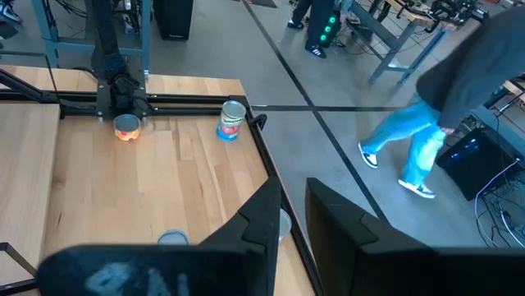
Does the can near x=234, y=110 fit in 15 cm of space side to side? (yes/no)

Yes.

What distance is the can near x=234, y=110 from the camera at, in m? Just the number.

0.751

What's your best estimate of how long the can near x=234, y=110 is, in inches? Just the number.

4.5

